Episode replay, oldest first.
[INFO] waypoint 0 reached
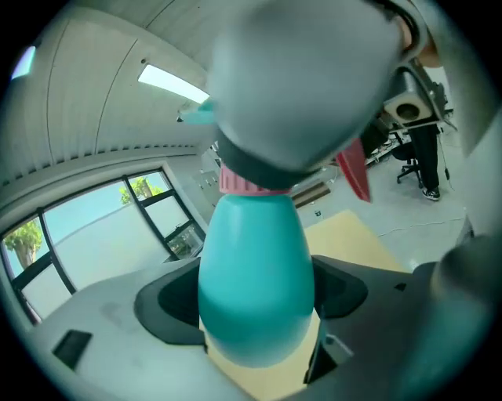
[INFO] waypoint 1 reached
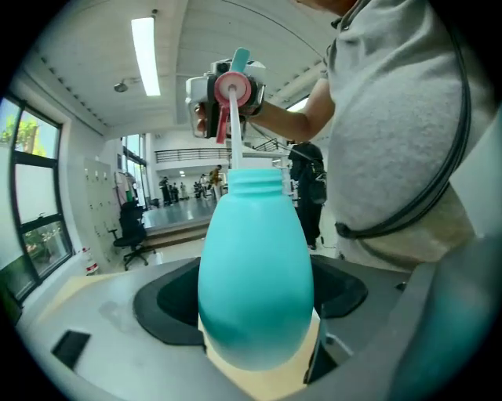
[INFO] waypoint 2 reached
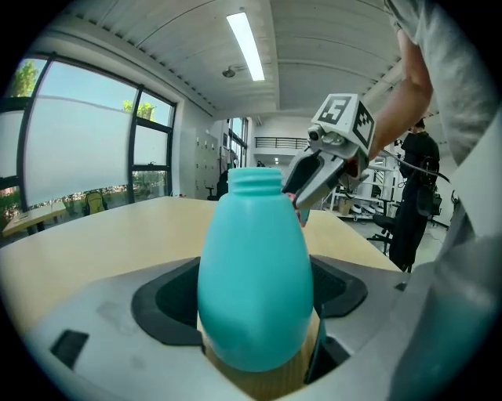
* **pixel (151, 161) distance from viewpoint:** 1.86m.
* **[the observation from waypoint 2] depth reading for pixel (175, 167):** 2.23m.
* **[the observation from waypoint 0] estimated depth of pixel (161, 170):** 2.46m.
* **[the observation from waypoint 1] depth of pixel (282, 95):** 1.90m.
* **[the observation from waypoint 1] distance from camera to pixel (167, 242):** 2.16m.
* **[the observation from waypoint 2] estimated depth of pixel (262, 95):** 2.31m.
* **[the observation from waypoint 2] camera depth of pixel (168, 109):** 1.95m.
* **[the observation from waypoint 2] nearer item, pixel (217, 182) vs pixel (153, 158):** Pixel (153, 158).
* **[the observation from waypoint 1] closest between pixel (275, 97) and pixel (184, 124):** Pixel (275, 97).
